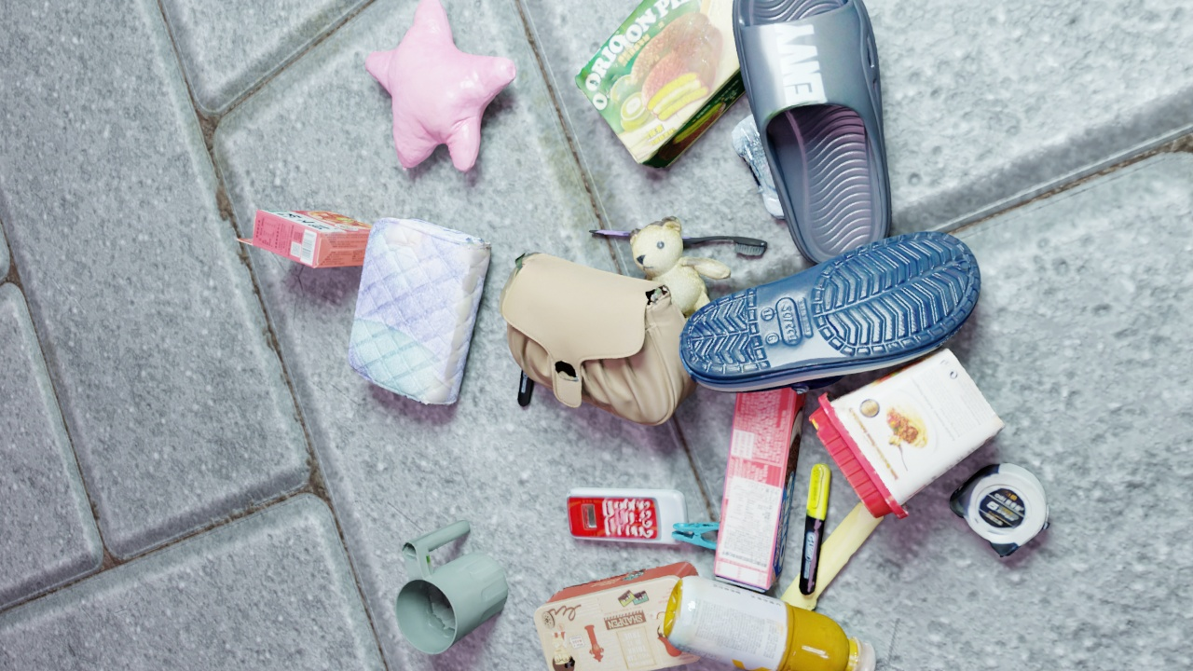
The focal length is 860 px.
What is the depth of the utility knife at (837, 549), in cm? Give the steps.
Edges: (868, 509), (794, 606)
Actual span across the line of sight ≈ 11.3 cm
Span in the image = √((868 − 794)² + (606 − 509)²) = 122 px
Depth = focal length × actual span ÷ span in the image = 860 × 11.3 ÷ 122 = 79.7 cm
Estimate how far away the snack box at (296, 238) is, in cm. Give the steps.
Edges: (253, 224), (365, 249)
Actual span across the line of sight ≈ 13.4 cm
Span in the image = √((365 − 253)² + (249 − 224)²) = 115 px
Depth = focal length × actual span ÷ span in the image = 860 × 13.4 ÷ 115 = 100.2 cm
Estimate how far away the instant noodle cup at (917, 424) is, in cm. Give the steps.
Edges: (841, 471), (972, 378)
Actual span across the line of sight ≈ 13.4 cm
Span in the image = √((972 − 841)² + (471 − 378)²) = 161 px
Depth = focal length × actual span ÷ span in the image = 860 × 13.4 ÷ 161 = 71.6 cm
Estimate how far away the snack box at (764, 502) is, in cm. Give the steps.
Edges: (772, 390), (745, 587)
Actual span across the line of sight ≈ 18.6 cm
Span in the image = √((772 − 745)² + (587 − 390)²) = 199 px
Depth = focal length × actual span ÷ span in the image = 860 × 18.6 ÷ 199 = 80.4 cm
